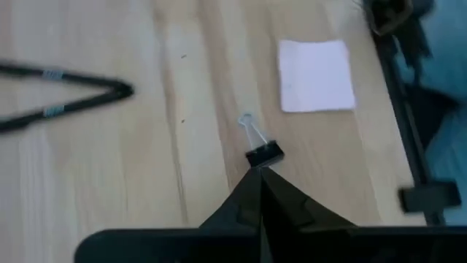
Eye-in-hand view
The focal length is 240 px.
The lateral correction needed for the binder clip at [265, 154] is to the right.
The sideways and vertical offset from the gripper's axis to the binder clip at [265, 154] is 1.8 cm right and 4.0 cm down.
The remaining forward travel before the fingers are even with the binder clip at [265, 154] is 10.8 cm.
